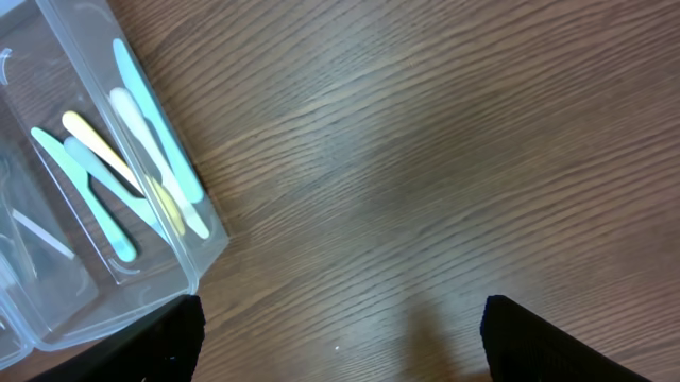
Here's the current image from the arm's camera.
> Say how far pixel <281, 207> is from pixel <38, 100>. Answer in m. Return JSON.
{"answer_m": 0.286}
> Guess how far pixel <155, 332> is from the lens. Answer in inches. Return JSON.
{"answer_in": 2.9}
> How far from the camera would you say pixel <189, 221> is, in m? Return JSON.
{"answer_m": 0.368}
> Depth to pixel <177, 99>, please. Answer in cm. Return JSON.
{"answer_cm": 35.1}
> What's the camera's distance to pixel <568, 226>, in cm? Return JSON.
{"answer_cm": 33.4}
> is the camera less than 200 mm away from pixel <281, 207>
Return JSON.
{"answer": false}
